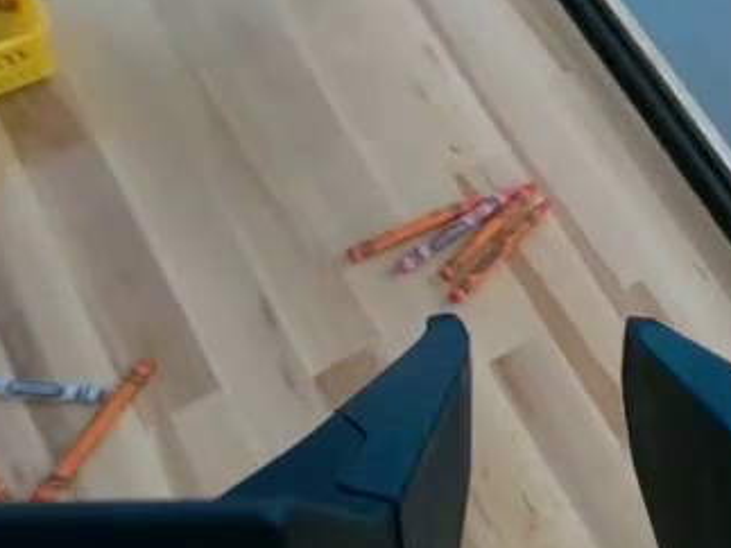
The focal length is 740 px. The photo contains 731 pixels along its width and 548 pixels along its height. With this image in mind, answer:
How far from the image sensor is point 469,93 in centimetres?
48.1

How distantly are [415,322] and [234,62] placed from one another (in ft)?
0.672

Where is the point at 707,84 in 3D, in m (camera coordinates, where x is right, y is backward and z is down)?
(0.753, -1.501, -0.417)

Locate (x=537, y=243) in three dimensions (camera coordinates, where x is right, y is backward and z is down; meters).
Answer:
(0.109, -0.451, -0.019)

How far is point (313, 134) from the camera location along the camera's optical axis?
46.9 centimetres

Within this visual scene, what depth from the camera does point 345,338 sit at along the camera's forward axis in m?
0.433

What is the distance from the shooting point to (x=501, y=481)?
1.349 ft

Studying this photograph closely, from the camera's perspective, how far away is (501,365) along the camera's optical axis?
43.0cm

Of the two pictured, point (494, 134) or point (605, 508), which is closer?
point (605, 508)

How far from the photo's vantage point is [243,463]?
1.354 ft

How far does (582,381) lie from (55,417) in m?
0.288

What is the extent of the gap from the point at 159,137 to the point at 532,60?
248 millimetres

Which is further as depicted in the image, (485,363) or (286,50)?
(286,50)

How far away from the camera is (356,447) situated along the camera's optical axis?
0.068 m

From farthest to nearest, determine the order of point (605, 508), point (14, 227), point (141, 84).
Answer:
point (141, 84), point (14, 227), point (605, 508)

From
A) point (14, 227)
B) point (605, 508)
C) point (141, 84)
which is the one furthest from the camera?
point (141, 84)

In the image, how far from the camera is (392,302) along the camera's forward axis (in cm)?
43.9

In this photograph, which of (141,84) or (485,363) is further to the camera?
(141,84)

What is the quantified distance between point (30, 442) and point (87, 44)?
0.239 metres

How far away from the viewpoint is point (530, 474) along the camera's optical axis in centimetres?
41.3

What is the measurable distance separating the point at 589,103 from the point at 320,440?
1.507 feet

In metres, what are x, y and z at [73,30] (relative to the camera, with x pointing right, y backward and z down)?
(-0.180, -0.485, -0.154)

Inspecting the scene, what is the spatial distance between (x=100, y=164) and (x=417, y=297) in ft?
0.665
